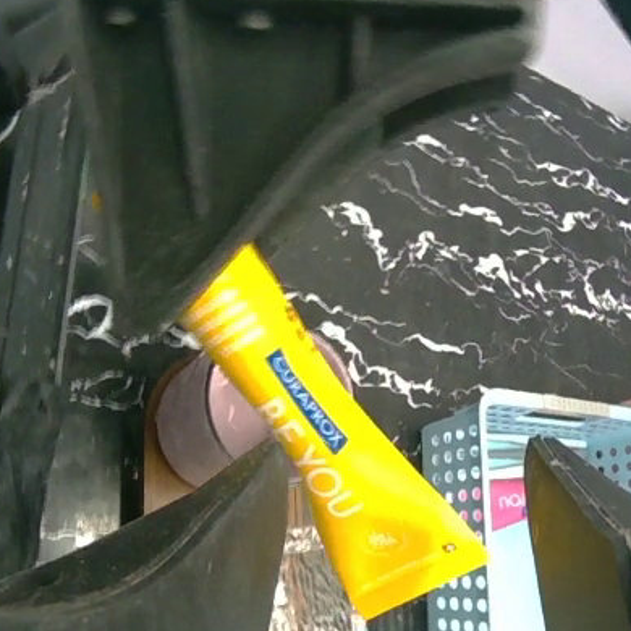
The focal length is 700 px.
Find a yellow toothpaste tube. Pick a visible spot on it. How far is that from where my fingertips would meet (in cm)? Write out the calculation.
Where the fingertips would meet: at (408, 448), depth: about 14.9 cm
Yellow toothpaste tube: at (403, 546), depth: about 20.4 cm
Ahead = object depth - fingertip depth = 20.4 - 14.9 = 5.5 cm
Right of the fingertips: about -0.2 cm
Down from the fingertips: about 3.5 cm
Straight-line distance = sqrt(ahead^2 + right^2 + down^2) = sqrt(5.5^2 + (-0.2)^2 + 3.5^2) = 6.5 cm
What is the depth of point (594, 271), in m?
0.756
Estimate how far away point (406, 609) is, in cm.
51.5
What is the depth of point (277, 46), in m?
0.154
